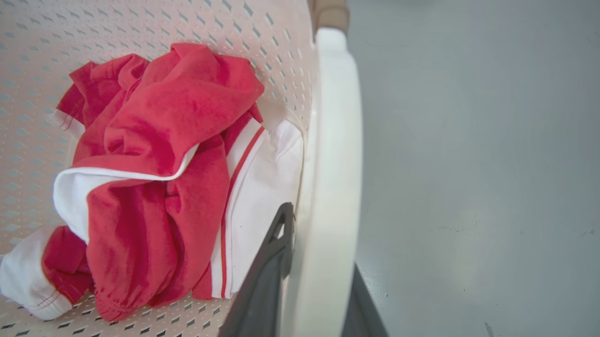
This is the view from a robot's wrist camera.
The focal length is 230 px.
As for pixel <292, 143> and pixel <510, 83>, the farther away is pixel <510, 83>.
In this photo, of pixel <42, 252> and pixel <395, 106>, the more distant one is pixel <395, 106>.
The actual distance between pixel <292, 143> and pixel <395, 106> is close to 12.2 cm.
A string stretched from pixel <510, 83> to pixel <45, 163> would measure 39.9 cm.
Comparing pixel <45, 163> with pixel <496, 185>, the object at greater depth is pixel <496, 185>.
The distance of pixel <42, 252> from pixel <225, 260> is about 10.3 cm.
Pixel <225, 260> sits 14.4 cm from the camera.
